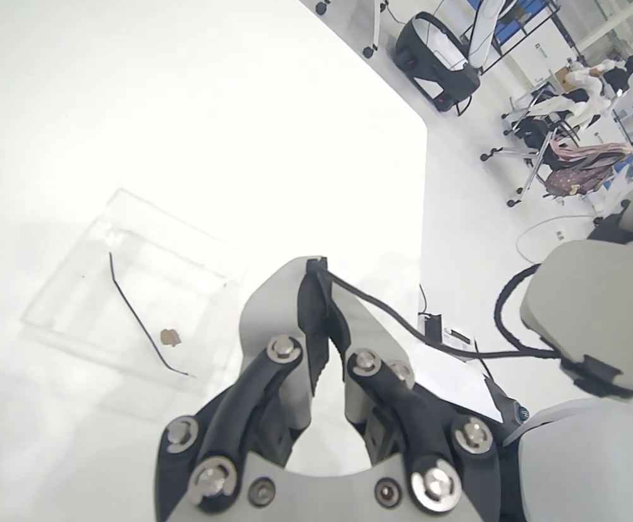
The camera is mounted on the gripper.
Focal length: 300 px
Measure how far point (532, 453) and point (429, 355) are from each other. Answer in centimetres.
37.1
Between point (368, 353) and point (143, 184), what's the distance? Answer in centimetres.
23.2
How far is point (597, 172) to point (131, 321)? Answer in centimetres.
318.6
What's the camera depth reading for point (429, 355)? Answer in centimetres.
76.8
